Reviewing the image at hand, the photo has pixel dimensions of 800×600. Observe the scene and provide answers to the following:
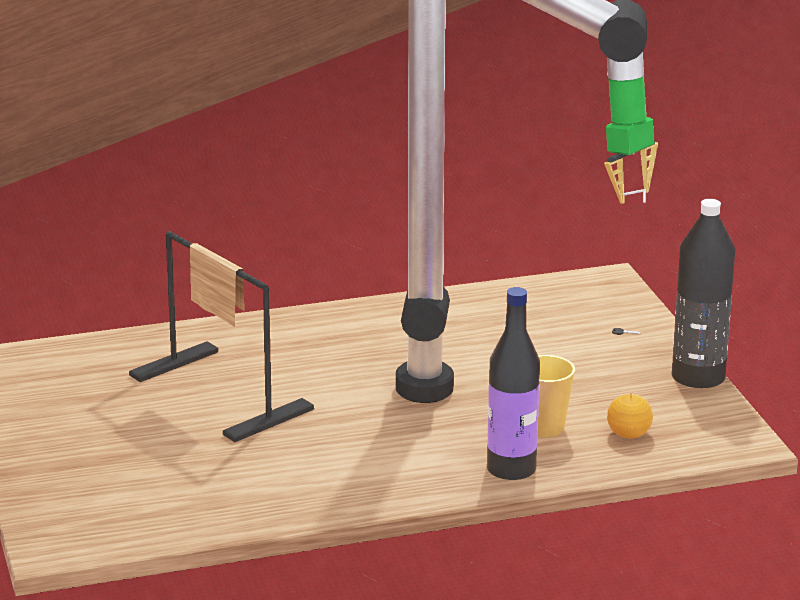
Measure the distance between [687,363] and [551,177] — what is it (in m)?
2.574

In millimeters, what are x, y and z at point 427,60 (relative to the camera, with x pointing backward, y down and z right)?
(-3532, -359, 41)

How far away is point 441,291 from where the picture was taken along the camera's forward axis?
372.6 centimetres

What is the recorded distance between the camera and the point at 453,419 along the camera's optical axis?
373.6 cm

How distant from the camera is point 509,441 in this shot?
3.543 metres

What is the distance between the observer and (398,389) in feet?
12.454

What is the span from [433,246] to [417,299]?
9.4 cm

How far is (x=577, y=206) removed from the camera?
6190mm

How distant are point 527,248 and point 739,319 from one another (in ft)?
2.034

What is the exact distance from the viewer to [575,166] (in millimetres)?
6421

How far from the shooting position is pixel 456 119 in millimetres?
6711

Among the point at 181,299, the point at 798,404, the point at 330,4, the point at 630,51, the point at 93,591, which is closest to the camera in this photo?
the point at 630,51

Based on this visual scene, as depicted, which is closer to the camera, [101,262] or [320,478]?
[320,478]

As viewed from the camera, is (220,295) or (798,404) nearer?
(220,295)

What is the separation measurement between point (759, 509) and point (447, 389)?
4.271ft

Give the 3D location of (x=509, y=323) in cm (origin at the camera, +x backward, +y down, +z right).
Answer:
(-348.1, 3.5, 16.2)

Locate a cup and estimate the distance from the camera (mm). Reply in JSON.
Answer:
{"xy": [554, 394], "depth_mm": 3642}

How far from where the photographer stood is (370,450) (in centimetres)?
364.9
